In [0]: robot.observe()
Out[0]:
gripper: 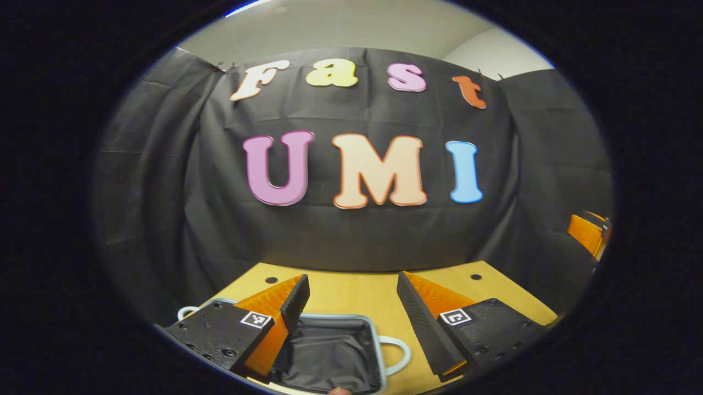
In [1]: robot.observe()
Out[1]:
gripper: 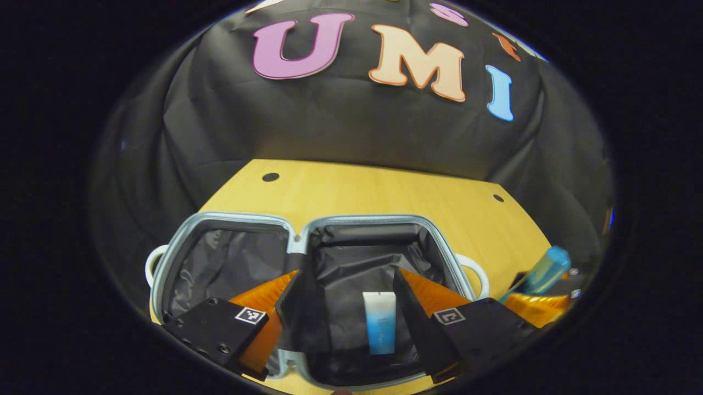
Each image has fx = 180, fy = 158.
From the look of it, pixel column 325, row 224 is 27.9 cm from the camera.
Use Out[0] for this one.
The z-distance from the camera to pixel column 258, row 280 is 56.7 cm.
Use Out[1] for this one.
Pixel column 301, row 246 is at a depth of 22.8 cm.
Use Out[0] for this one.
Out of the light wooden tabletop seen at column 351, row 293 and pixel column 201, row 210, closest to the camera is the light wooden tabletop seen at column 351, row 293.
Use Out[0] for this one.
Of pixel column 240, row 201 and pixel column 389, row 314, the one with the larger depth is pixel column 240, row 201.
